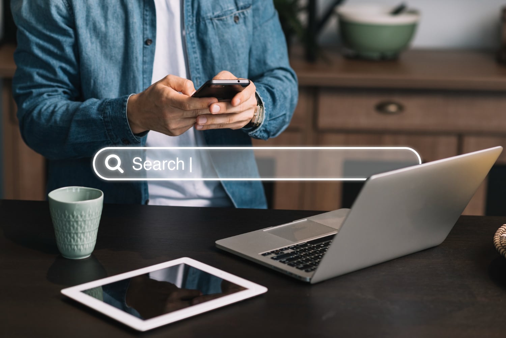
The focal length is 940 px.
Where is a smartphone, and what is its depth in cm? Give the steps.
Position in the image: (221, 88)
Endpoints: (192, 95), (249, 84)
Size in pixels = √((249 − 192)² + (95 − 84)²) = 58 px
True size ≈ 8.2 cm
Distance = focal length × true size / size in pixels = 940 × 8.2 / 58 = 132.9 cm
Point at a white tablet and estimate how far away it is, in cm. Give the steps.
Position in the image: (163, 293)
Endpoints: (62, 293), (264, 287)
Size in pixels = √((264 − 62)² + (293 − 287)²) = 202 px
True size ≈ 24.4 cm
Distance = focal length × true size / size in pixels = 940 × 24.4 / 202 = 113.5 cm
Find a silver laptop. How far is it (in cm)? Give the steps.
Position in the image: (372, 221)
Endpoints: (220, 248), (501, 150)
Size in pixels = √((501 − 220)² + (248 − 150)²) = 298 px
True size ≈ 38.8 cm
Distance = focal length × true size / size in pixels = 940 × 38.8 / 298 = 122.4 cm
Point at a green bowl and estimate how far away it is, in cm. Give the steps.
Position in the image: (376, 31)
Endpoints: (339, 28), (413, 34)
Size in pixels = √((413 − 339)² + (34 − 28)²) = 74 px
True size ≈ 21.2 cm
Distance = focal length × true size / size in pixels = 940 × 21.2 / 74 = 269.3 cm
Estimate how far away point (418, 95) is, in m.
2.524
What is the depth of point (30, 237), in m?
1.326
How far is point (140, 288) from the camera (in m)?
1.143
